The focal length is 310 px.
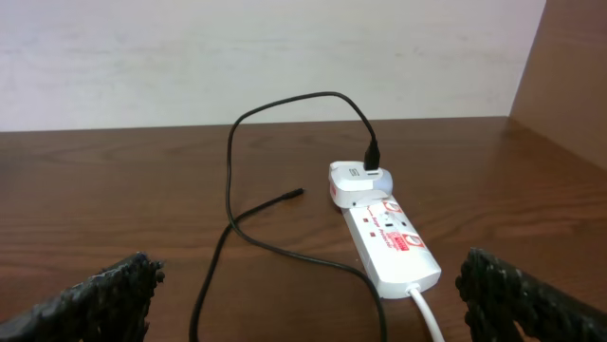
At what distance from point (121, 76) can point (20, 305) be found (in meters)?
0.375

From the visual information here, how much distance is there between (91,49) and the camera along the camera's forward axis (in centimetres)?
49.1

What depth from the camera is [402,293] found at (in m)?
0.266

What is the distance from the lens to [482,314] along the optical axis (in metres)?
0.081

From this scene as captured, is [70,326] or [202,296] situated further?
[202,296]

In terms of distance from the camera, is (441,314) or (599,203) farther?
(599,203)

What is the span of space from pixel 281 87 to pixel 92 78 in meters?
0.318

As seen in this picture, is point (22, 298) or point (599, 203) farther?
point (599, 203)

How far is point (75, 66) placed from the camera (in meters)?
0.500

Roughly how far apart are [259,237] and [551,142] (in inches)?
20.95

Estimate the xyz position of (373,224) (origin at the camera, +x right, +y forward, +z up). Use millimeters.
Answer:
(76, 323, -58)

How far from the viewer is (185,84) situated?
1.757 ft

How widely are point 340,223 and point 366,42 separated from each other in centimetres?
34.8

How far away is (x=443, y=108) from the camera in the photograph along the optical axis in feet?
2.044

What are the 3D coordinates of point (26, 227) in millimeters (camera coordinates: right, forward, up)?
(-320, 355, -68)

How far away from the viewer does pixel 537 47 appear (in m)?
0.564

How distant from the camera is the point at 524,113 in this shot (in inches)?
23.78
